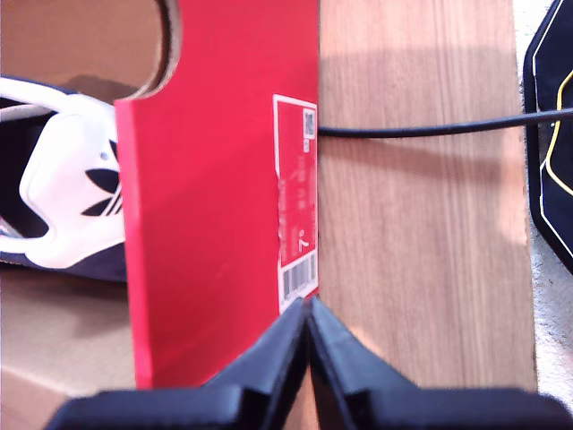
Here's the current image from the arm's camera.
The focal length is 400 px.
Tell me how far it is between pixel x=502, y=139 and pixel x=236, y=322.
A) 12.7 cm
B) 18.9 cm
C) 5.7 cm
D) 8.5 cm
A)
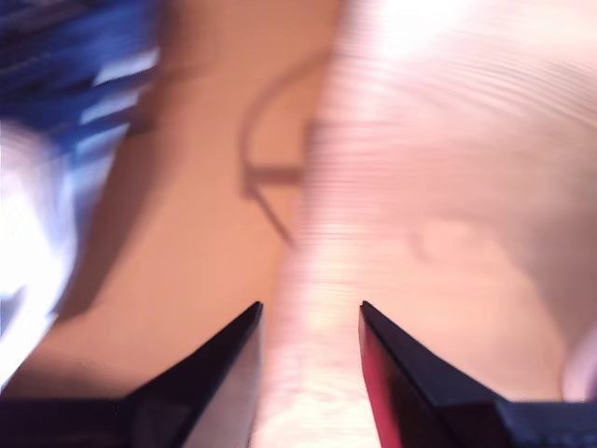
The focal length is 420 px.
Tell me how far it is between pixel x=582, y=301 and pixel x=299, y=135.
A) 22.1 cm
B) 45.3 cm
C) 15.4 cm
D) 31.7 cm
A)
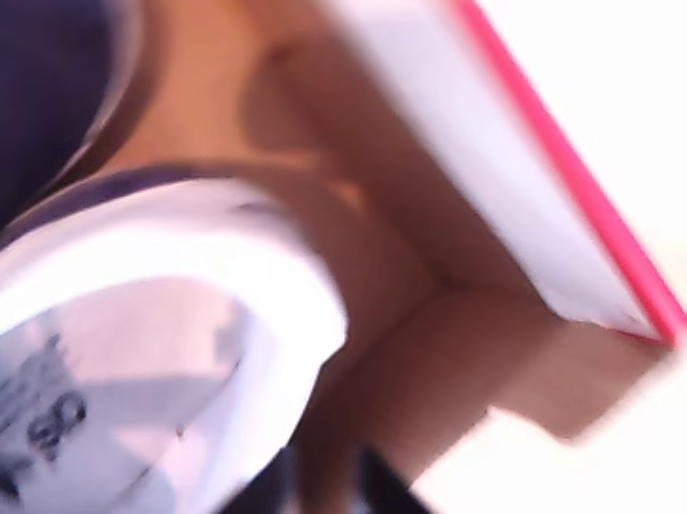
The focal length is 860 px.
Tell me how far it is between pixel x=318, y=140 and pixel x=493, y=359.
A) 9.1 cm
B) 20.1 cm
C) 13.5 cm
A)
